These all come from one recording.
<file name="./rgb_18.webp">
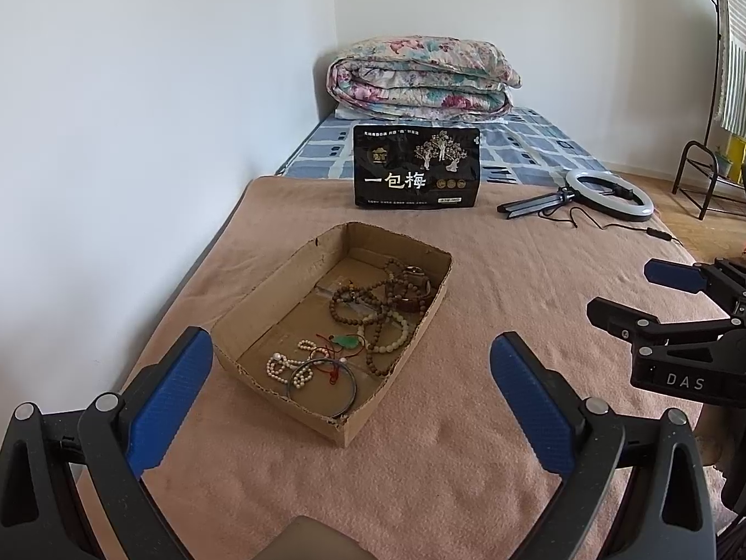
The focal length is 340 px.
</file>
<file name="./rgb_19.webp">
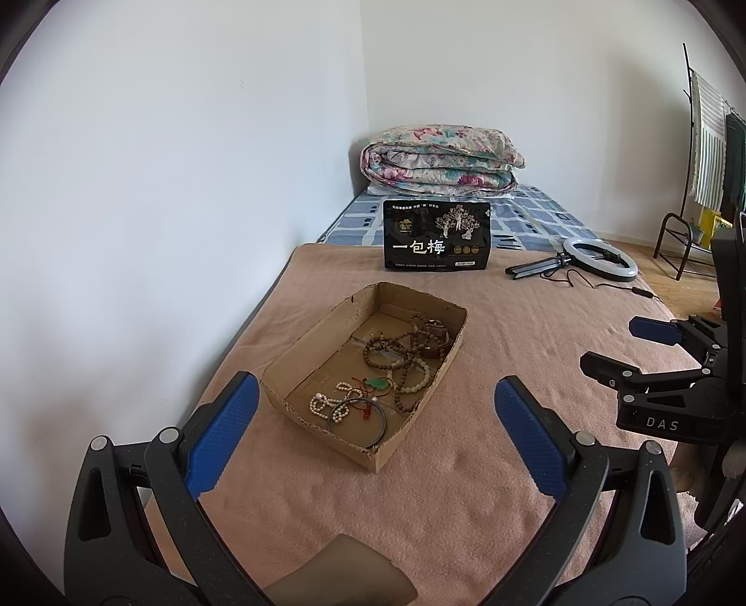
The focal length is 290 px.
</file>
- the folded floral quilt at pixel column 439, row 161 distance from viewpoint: 45.0 inches.
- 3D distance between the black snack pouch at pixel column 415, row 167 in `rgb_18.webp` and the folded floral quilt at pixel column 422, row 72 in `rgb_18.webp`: 28.9 inches.
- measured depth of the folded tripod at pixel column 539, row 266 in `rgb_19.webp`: 23.2 inches.
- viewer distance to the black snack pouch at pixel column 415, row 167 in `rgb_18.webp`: 23.4 inches.
